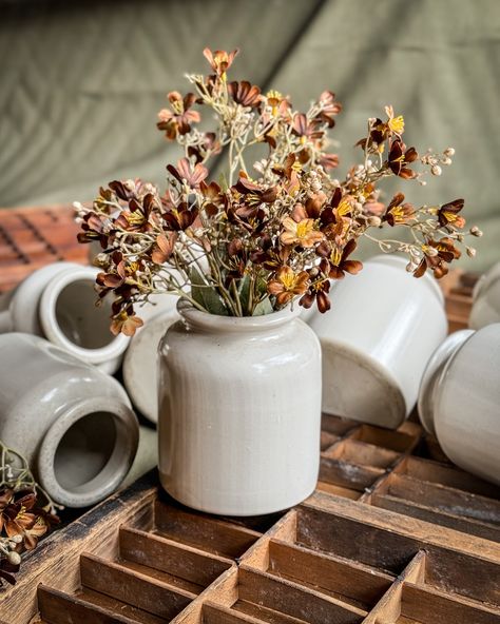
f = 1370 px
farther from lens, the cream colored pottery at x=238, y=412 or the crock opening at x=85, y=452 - The crock opening.
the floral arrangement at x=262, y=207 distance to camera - 71.7cm.
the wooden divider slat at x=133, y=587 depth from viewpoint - 74.7cm.
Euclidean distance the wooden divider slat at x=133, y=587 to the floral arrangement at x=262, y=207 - 21.9cm.
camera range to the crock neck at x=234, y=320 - 76.5cm.
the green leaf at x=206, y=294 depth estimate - 78.4cm.
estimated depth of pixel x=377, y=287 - 98.1cm.
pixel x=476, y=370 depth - 83.3cm.
